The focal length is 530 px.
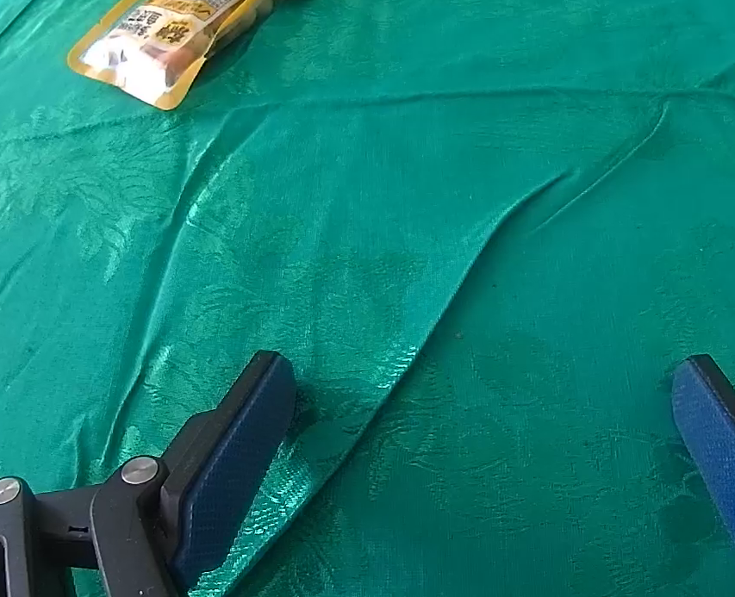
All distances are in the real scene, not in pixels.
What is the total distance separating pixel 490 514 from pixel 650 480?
0.04 m

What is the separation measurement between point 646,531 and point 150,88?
0.696 ft

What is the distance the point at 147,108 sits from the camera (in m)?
0.20

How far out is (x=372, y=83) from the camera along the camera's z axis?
0.581 ft

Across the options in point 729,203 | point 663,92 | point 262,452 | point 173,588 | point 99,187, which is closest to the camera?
point 173,588

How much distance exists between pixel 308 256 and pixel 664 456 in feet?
0.34

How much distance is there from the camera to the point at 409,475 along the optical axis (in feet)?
0.37

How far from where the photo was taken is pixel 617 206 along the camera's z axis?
0.14 m

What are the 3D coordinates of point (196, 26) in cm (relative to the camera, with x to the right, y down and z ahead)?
(-7.3, -10.3, 18.5)

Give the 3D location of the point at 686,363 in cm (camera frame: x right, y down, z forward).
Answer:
(6.7, 1.6, 9.9)

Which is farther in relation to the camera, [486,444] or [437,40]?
[437,40]

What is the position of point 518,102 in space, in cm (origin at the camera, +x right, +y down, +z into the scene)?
(4.8, -6.4, 16.1)

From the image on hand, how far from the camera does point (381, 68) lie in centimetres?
18.1

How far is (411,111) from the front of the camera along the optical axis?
167 millimetres

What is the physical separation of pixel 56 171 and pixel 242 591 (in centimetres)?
17.0

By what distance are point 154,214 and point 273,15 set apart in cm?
11.2

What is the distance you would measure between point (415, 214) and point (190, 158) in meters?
0.08

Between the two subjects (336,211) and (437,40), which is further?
(437,40)

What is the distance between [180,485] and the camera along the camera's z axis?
3.05 inches

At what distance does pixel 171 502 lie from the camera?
0.07m

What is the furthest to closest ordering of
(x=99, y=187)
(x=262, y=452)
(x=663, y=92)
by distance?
(x=99, y=187) → (x=663, y=92) → (x=262, y=452)

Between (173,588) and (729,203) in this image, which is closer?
(173,588)

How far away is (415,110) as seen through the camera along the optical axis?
0.17 metres
